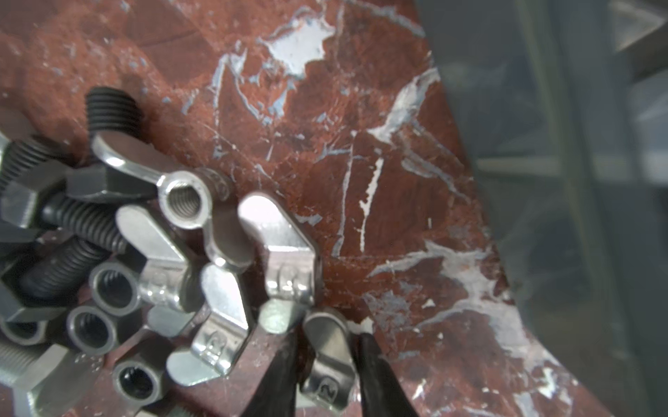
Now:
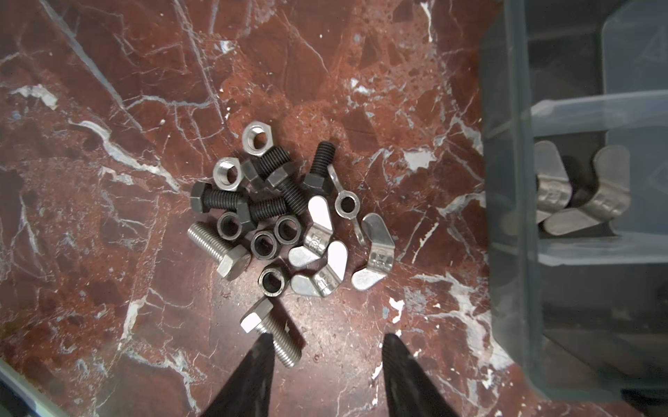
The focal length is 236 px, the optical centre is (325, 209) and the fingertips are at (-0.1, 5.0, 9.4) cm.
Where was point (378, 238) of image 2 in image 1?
[277, 239]
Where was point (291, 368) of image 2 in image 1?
out of view
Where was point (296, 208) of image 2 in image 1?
[106, 245]
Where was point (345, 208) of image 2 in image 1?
[184, 209]
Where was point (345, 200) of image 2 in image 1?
[175, 196]
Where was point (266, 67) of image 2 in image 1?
out of view
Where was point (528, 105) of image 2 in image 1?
out of view
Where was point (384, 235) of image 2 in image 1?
[286, 232]
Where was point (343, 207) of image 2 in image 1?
[178, 211]
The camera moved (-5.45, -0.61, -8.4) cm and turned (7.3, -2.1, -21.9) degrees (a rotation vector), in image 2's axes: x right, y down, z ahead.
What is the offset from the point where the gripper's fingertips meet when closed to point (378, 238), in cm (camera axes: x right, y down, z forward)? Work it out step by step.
In image 1: (277, 239)
Lens distortion: small
Corrected for the turn = (277, 239) rotated by (-7.3, 2.1, 21.9) degrees = (271, 250)
Shift in x = 271 - 378 = -107 px
Pixels from centre = 271 - 325 = -54 px
Depth = (focal length * move right - pixels from centre * move ahead) / shift = (236 * (-5.45) - (-54) * (-8.4)) / (-107) = (-1286.2 - 453.6) / (-107) = -1739.8 / (-107) = 16.3 cm
Right of the camera: about 3.7 cm
Down from the camera: about 1.8 cm
From the fingertips = (right, down, depth) - fingertips = (3.7, 1.8, 16.3) - (-0.1, 5.0, 9.4) = (3.8, -3.2, 6.9) cm
Between the fingers? no
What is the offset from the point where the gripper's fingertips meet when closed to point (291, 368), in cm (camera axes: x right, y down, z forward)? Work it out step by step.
In image 1: out of view, so can't triangulate
Estimated depth: about 18.6 cm
Right of the camera: about -2.7 cm
Down from the camera: about 11.7 cm
From the fingertips = (right, down, depth) - fingertips = (-2.7, 11.7, 18.6) - (-0.1, 5.0, 9.4) = (-2.6, 6.7, 9.2) cm
Between the fingers? no
